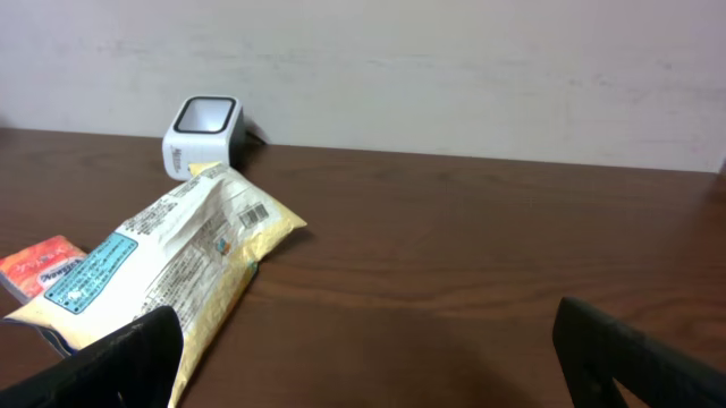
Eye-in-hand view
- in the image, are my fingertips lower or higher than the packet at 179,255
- lower
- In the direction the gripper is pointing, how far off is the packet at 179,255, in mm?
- about 161 mm
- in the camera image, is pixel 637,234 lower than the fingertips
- no
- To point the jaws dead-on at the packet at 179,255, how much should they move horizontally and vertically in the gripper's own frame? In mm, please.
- left by 136 mm / down by 79 mm
